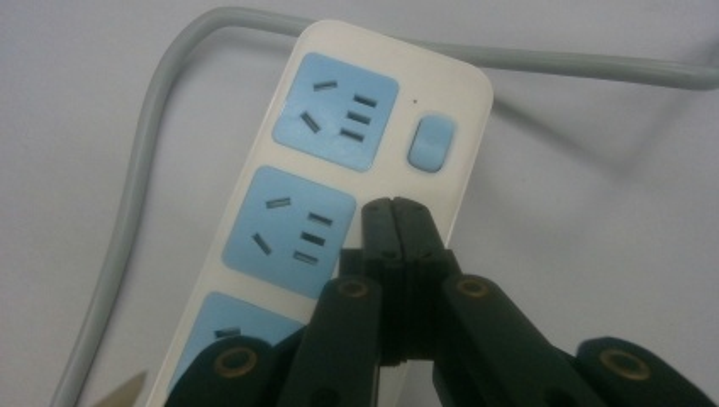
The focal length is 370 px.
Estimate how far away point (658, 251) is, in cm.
14.6
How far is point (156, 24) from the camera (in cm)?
16.0
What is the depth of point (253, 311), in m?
0.112
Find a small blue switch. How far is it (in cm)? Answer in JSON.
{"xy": [433, 136], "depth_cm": 12.1}
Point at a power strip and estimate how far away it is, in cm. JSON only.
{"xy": [370, 134], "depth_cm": 12.1}
